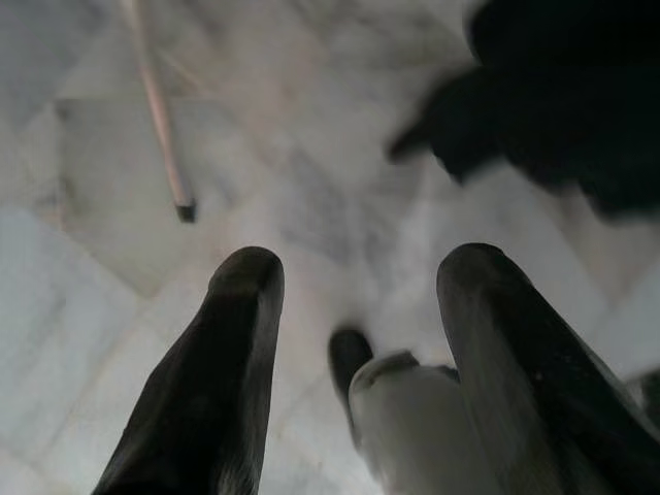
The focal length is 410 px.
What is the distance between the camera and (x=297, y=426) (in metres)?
0.614

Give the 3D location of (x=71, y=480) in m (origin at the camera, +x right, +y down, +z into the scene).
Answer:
(-0.386, 0.344, 0.605)

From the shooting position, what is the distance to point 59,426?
0.606 metres

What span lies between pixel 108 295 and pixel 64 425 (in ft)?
0.664

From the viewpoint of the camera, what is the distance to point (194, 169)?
62.0 cm

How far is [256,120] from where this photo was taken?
630 millimetres

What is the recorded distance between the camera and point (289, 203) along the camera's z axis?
629 mm

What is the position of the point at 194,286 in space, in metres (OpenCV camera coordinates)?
(-0.207, 0.058, 0.618)

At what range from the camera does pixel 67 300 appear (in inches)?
24.09

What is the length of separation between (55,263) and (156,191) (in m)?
0.186

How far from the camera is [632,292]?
655 mm

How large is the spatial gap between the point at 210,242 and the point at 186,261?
0.151 feet

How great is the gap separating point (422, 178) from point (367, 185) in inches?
3.38

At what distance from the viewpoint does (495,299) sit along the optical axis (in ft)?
0.248

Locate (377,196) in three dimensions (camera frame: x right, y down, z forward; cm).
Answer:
(7.0, -7.9, 63.6)

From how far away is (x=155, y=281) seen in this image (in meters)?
0.616

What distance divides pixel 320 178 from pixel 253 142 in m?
0.116

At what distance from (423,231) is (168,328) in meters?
0.412
